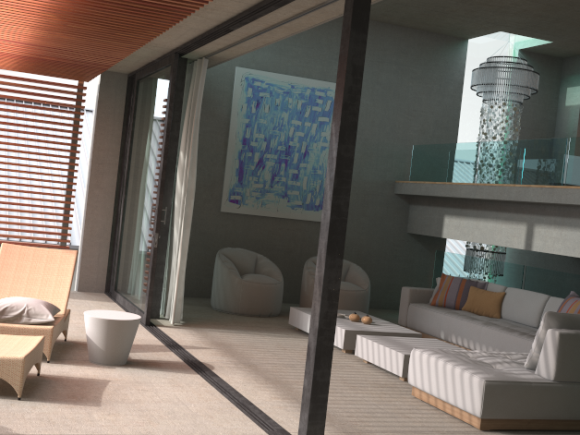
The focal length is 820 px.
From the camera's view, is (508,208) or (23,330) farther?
(508,208)

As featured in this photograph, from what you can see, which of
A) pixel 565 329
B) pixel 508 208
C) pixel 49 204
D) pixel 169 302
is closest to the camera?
pixel 565 329

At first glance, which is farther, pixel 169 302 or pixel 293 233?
pixel 293 233

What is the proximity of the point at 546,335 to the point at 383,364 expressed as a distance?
1.78 metres

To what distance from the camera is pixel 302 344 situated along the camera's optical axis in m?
8.56

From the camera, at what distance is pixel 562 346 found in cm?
605

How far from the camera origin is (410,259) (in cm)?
1269

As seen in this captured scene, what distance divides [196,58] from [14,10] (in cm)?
286

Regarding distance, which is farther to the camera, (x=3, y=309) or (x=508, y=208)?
(x=508, y=208)

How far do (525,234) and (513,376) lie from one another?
4.36 m

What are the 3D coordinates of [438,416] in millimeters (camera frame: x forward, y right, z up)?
(6165, 1098, -1475)

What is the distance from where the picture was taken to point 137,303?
913cm

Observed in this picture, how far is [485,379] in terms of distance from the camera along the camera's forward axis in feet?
19.2

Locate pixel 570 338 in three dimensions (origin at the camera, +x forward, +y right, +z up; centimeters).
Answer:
(607, 203, -88)

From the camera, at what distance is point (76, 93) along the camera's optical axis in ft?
35.0

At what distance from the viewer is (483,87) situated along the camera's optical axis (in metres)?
12.5

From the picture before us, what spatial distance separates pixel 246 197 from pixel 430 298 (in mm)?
3013

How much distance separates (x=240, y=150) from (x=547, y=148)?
4112mm

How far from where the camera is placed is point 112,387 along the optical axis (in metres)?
5.92

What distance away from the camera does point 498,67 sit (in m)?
12.3

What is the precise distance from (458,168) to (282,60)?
9.57 feet

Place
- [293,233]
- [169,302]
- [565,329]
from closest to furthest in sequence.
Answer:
[565,329]
[169,302]
[293,233]

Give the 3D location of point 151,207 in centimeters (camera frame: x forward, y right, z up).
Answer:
(895, -154, 11)
